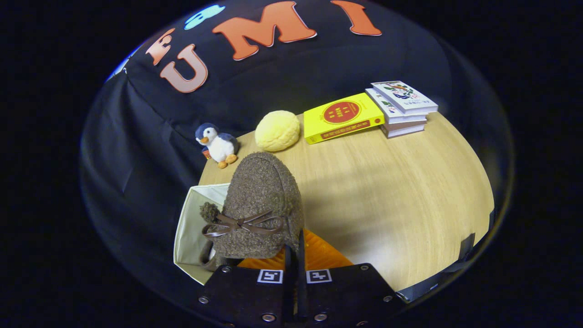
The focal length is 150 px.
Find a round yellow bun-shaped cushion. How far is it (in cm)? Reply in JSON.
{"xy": [278, 126], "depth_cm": 45.1}
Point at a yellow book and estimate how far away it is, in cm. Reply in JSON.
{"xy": [351, 114], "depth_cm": 42.4}
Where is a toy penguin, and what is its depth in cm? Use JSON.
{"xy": [221, 144], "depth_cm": 55.0}
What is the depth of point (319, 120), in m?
0.48
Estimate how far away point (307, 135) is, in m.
0.47
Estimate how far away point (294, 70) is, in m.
0.48
